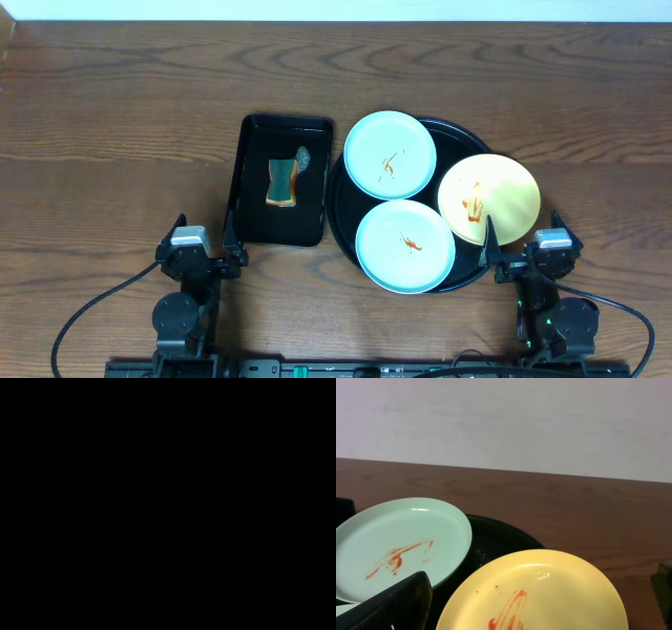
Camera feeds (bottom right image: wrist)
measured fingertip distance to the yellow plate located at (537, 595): 0.18 m
